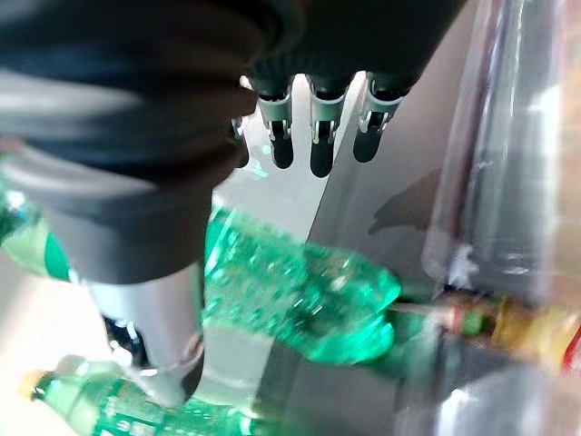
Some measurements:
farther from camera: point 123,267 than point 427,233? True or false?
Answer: False.
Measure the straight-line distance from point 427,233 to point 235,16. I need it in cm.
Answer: 14.7 centimeters.
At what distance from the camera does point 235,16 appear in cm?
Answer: 4.7 centimeters.
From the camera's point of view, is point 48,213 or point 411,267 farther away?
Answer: Point 411,267.
